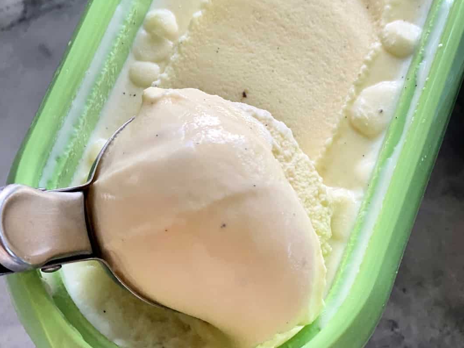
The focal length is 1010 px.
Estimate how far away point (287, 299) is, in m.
0.28
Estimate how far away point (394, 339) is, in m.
0.35
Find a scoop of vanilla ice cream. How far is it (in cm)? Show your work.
Pixel: (209, 216)
Edge pixels: (136, 117), (291, 325)
Size in pixels = sqrt((291 - 136)^2 + (325 - 117)^2) = 259 px
Actual size: about 7.0 cm
Depth = focal length * actual size / size in pixels = 1010 * 7.0 / 259 = 27.3 cm
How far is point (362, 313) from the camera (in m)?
0.29
